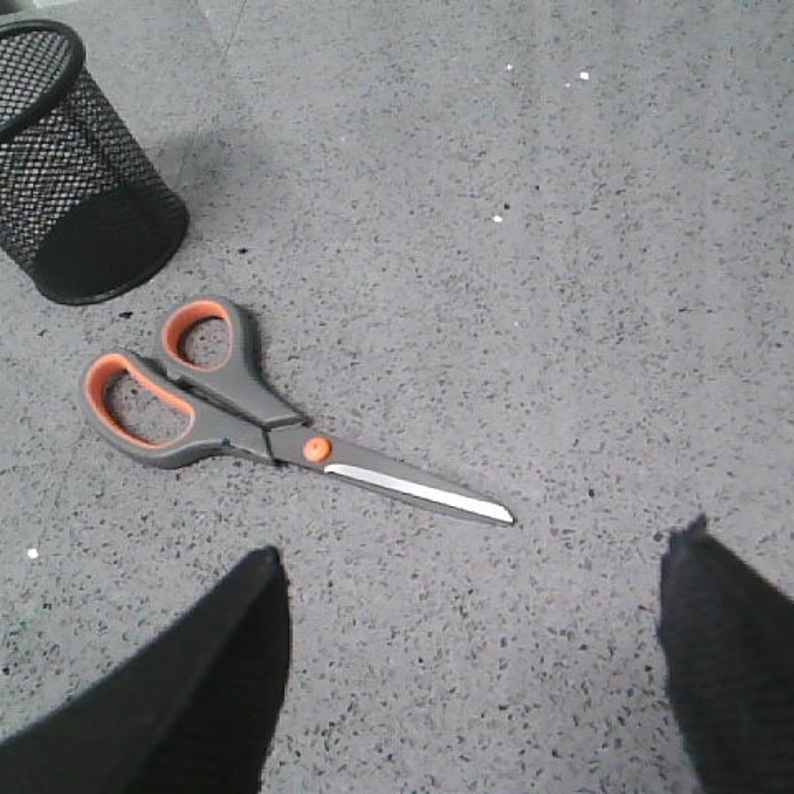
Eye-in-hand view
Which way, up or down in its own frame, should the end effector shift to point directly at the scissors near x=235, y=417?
down
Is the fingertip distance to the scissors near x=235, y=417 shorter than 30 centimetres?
yes
